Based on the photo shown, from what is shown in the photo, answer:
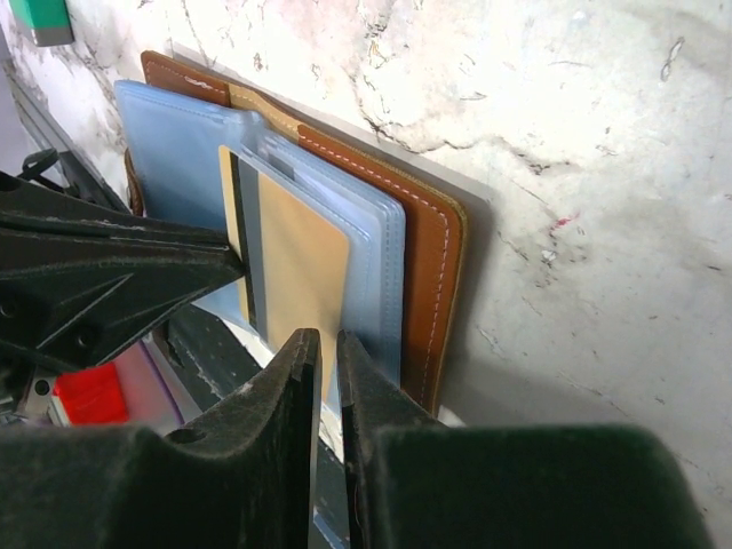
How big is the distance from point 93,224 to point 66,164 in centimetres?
30.2

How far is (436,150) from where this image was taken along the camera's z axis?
110 millimetres

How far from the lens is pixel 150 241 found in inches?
6.62

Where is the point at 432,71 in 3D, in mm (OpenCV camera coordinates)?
(14, -42, 103)

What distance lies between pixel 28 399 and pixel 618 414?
0.639 ft

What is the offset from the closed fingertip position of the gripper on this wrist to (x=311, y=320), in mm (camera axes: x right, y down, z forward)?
(-6, -5, 9)

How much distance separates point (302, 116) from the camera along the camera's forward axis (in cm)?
14.2

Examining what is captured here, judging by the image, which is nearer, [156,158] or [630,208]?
[630,208]

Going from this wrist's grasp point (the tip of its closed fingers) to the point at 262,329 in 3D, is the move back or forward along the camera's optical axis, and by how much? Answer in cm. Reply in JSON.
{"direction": "forward", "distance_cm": 4.1}

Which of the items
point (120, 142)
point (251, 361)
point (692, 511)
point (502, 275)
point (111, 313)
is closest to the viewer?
point (692, 511)

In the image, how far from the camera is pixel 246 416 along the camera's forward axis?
8.1 centimetres

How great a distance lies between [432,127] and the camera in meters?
0.108

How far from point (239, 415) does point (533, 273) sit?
63 millimetres

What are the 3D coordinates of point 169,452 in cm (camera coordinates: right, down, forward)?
(-1.6, 1.4, 3.9)

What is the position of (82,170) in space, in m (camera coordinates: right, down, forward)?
(-0.229, -0.084, 0.391)

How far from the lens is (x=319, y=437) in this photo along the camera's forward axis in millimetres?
224

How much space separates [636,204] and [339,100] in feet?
0.250

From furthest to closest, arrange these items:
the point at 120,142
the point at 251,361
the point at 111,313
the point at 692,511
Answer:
the point at 120,142 > the point at 251,361 > the point at 111,313 > the point at 692,511

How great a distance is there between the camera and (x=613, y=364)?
3.75 inches

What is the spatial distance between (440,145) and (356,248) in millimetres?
32

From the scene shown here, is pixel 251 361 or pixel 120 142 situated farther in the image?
pixel 120 142

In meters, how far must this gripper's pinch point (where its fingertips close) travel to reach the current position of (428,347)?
0.035

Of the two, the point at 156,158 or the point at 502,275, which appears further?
the point at 156,158

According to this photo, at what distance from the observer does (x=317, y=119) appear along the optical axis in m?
0.138

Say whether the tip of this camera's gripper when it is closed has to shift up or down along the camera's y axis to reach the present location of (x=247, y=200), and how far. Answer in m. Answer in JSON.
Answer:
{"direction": "up", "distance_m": 0.043}

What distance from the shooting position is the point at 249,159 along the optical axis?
14.3 centimetres

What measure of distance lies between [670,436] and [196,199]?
0.527 feet
